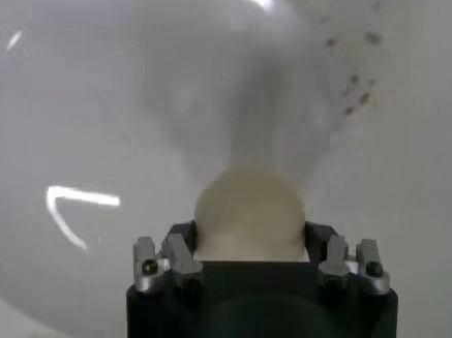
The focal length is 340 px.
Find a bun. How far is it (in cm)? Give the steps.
Position in the image: (248, 213)
Endpoints: (194, 214), (304, 214)
Apparent size = 304 - 194 = 110 px
Physical size ~ 7.3 cm
Depth = focal length * physical size / apparent size = 340 * 7.3 / 110 = 22.6 cm
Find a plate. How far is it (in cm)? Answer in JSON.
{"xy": [55, 123], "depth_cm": 27.5}
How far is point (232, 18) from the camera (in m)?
0.28
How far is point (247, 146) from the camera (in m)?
0.30
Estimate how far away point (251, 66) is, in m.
0.29
